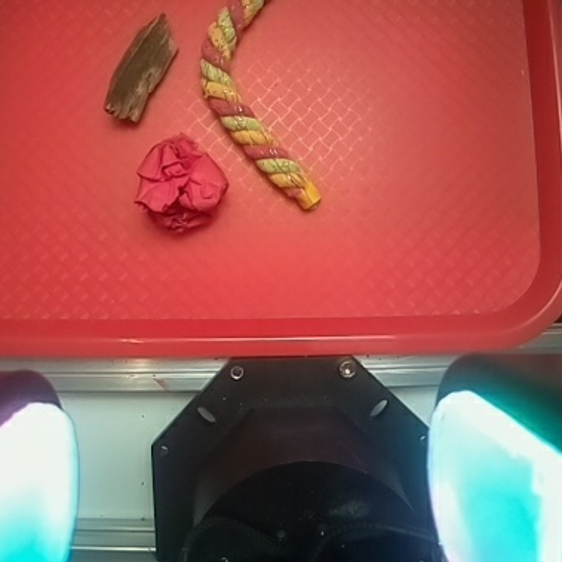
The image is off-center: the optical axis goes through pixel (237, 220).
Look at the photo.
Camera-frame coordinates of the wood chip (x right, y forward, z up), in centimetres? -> (-5.3, 27.9, 8.6)
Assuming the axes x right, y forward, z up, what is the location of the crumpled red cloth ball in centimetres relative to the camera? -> (-2.7, 24.5, 1.7)
